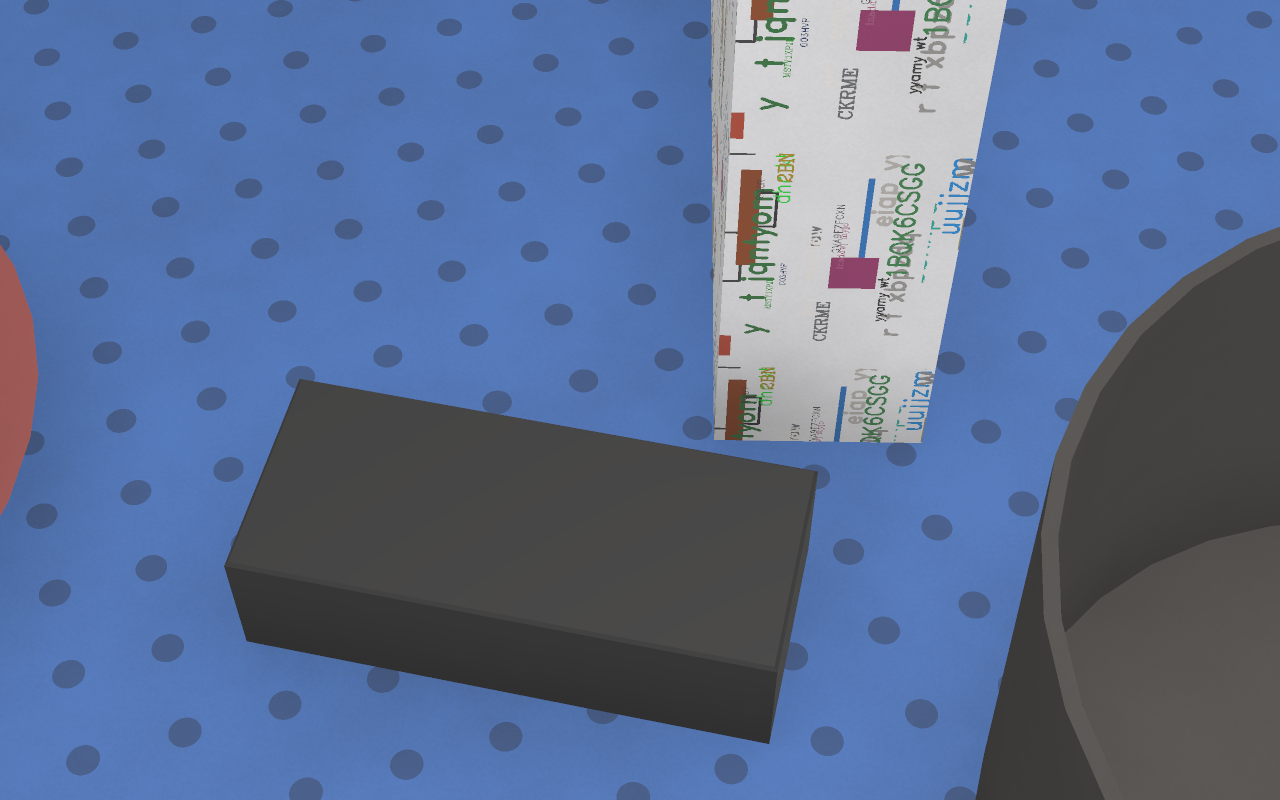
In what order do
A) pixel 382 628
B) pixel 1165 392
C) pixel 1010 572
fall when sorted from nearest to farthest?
pixel 1165 392 < pixel 382 628 < pixel 1010 572

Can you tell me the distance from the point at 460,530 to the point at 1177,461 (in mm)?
160

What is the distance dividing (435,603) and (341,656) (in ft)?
0.13

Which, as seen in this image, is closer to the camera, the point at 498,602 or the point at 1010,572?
the point at 498,602

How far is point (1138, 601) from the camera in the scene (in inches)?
18.85

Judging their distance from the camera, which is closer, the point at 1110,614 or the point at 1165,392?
the point at 1165,392

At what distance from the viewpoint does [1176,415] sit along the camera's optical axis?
1.414 ft

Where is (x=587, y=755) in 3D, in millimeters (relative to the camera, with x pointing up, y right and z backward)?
(-80, -12, -459)

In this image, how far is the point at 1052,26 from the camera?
0.60 meters

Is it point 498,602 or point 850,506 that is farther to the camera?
point 850,506

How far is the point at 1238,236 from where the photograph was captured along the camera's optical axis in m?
0.55

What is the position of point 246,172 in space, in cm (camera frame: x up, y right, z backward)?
(6.3, -11.0, -56.7)

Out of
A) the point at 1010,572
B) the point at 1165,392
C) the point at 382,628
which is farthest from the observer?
the point at 1010,572

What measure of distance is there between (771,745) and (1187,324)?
0.14 m

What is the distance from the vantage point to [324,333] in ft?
1.75

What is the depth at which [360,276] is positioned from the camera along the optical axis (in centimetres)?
54.4

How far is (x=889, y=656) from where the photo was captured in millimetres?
474

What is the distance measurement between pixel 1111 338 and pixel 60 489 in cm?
27.1

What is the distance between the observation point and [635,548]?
0.45m

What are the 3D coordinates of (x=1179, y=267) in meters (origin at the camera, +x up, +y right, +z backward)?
(0.036, 0.145, -0.547)

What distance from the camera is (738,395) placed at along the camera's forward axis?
0.50m

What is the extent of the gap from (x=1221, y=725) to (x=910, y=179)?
14.4 cm

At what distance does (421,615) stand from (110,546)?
9.2 cm
